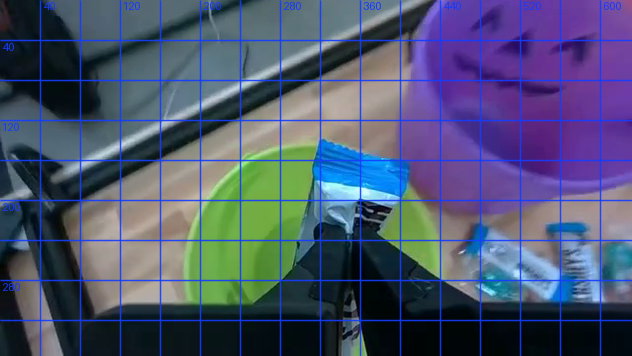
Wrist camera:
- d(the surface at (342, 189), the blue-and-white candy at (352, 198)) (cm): 0.4
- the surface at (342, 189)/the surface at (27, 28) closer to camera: surface at (342, 189)
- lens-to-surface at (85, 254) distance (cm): 29.6
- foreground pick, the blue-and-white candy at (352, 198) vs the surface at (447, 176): blue-and-white candy at (352, 198)
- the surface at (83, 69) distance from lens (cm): 132.2
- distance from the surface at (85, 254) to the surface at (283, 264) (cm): 19.0
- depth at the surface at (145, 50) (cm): 142.5
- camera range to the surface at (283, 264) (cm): 27.5
